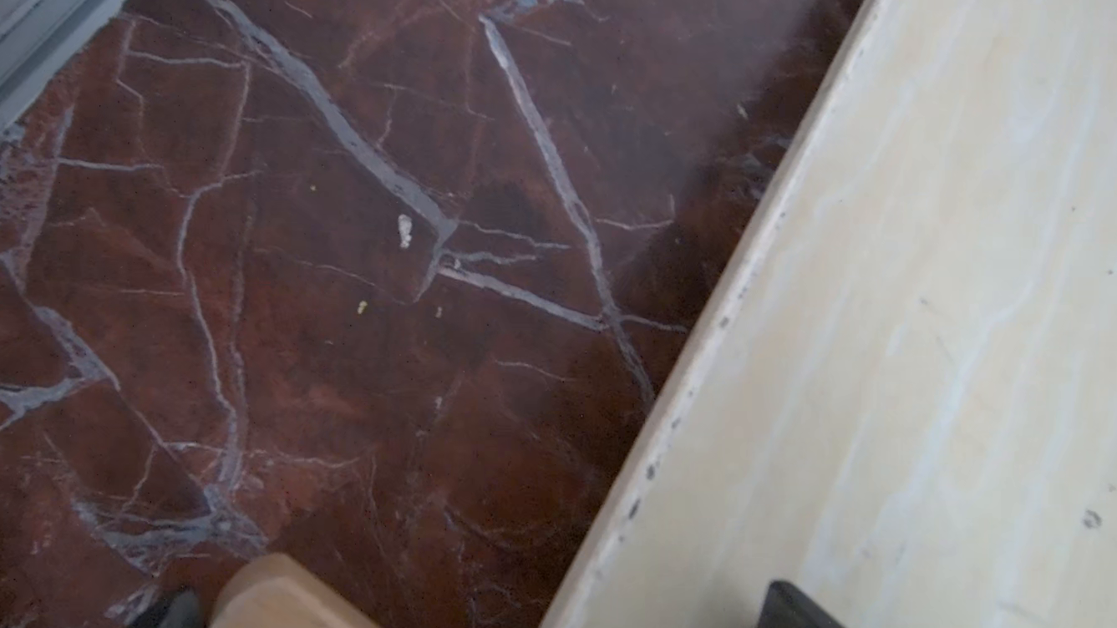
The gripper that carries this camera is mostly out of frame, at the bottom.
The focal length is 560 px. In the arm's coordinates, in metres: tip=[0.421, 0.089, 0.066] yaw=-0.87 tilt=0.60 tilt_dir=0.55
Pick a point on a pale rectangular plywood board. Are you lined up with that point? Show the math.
Pale rectangular plywood board: pixel (966, 427)
Spot straight below the gripper: (460, 523)
Gap right in the image ≈ 0.107 m
Gap up in the image ≈ 0.026 m
Image right, in the arm's axes = (cos(yaw), sin(yaw)) = (cos(-0.87), sin(-0.87)) = (0.645, -0.764)
Image up, in the arm's axes = (-sin(yaw), cos(yaw)) = (0.764, 0.645)
Move = gap right * image right + gap up * image up = 0.107 * (0.645, -0.764) + 0.026 * (0.764, 0.645) = (0.089, -0.065) m
Target = tip + move = (0.421, 0.089) + (0.089, -0.065) = (0.510, 0.024) m
Length of the move = sqrt(0.089^2 + (-0.065)^2) = 0.110 m
Lined up (within 0.02 m)? 0.110 >= 0.02, so no
